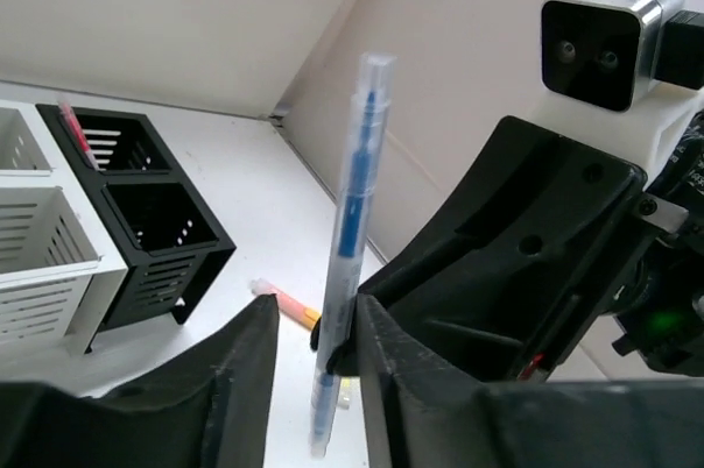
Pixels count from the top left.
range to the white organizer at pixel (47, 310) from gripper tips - 273 millimetres.
